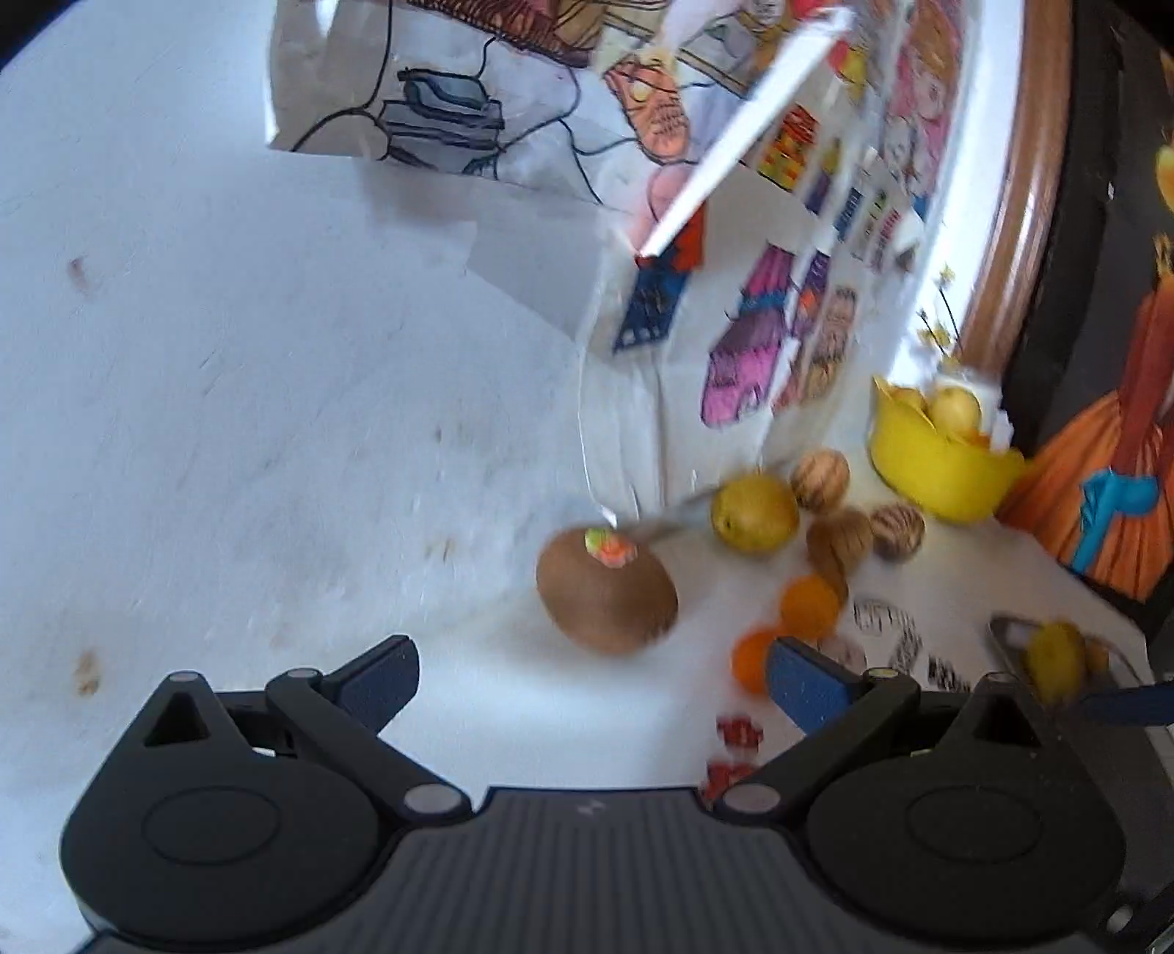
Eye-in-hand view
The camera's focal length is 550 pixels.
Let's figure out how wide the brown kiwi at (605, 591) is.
around 0.051 m

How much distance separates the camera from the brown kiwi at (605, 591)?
around 0.212 m

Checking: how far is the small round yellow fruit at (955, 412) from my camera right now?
around 0.415 m

